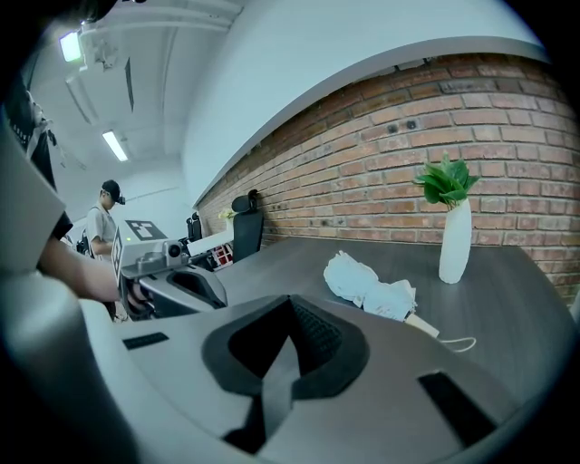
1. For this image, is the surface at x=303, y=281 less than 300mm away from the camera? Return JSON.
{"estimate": false}
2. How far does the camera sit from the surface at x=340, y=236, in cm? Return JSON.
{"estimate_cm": 69.4}
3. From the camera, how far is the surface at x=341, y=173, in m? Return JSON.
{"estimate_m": 0.586}
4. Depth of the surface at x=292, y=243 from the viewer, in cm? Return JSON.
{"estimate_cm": 81.2}
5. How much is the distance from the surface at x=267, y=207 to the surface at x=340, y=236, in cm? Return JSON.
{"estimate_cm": 62.9}
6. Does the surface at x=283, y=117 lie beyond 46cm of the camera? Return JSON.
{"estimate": true}
